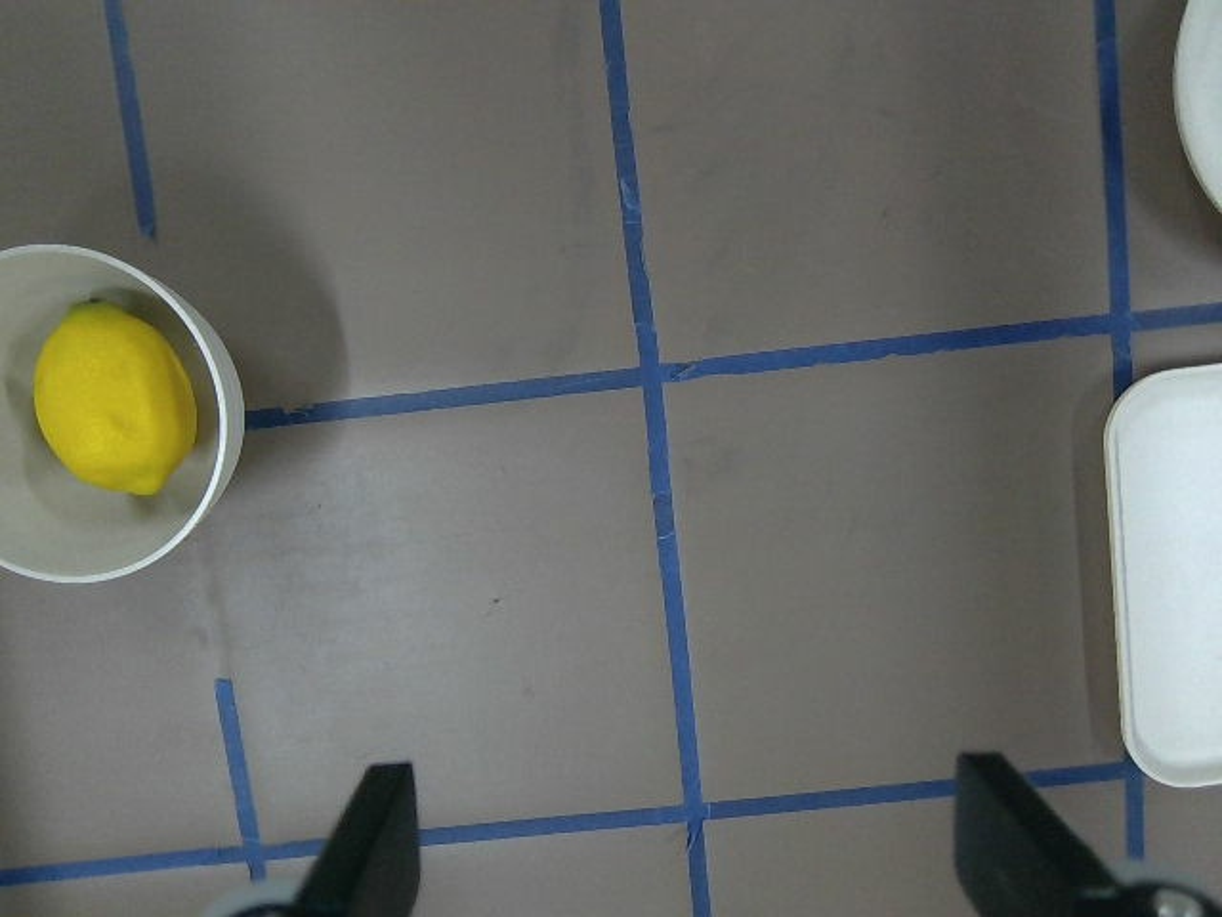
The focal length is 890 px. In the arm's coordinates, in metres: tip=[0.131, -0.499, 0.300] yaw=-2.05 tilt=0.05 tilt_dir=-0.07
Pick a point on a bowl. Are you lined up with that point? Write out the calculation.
Bowl: at (69, 530)
Spot straight below the gripper: (652, 531)
Offset right in the picture ≈ -0.286 m
Offset up in the picture ≈ 0.012 m
Picture right, in the arm's axes = (cos(yaw), sin(yaw)) = (cos(-2.05), sin(-2.05)) = (-0.461, -0.887)
Picture up, in the arm's axes = (-sin(yaw), cos(yaw)) = (0.887, -0.461)
Move = offset right × picture right + offset up × picture up = -0.286 × (-0.461, -0.887) + 0.012 × (0.887, -0.461) = (0.142, 0.248) m
Goal = tip + move = (0.131, -0.499) + (0.142, 0.248) = (0.273, -0.251) m
Length of the move = √(0.142² + 0.248²) = 0.286 m
Lined up (within 0.02 m)? 0.286 ≥ 0.02, so no
